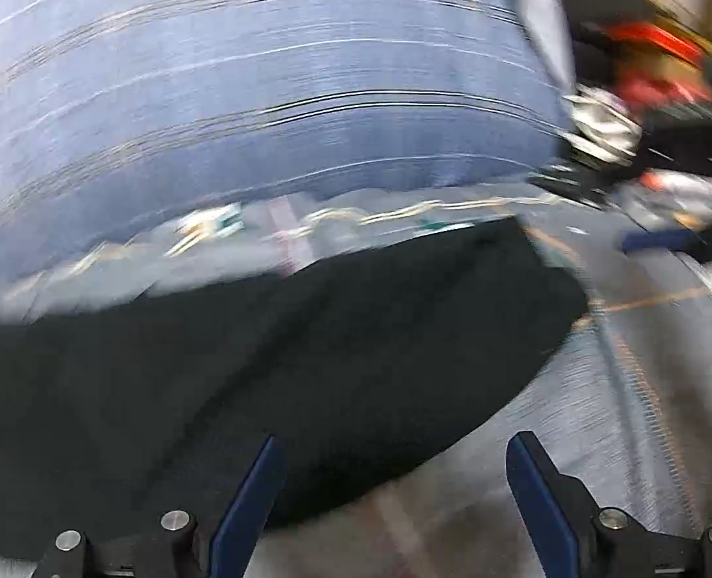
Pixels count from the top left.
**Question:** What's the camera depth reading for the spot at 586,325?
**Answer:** Somewhere near 274 millimetres.

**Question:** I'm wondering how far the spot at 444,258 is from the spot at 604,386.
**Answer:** 147 millimetres

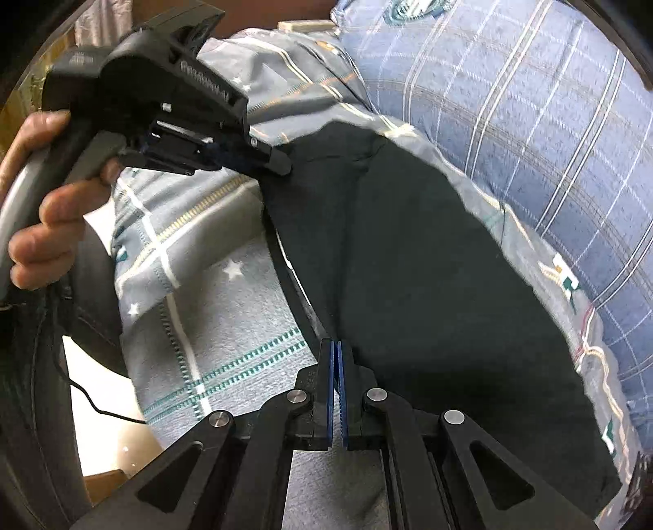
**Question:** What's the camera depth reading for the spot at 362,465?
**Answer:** Somewhere near 123 millimetres.

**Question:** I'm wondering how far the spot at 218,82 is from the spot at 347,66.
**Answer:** 483 millimetres

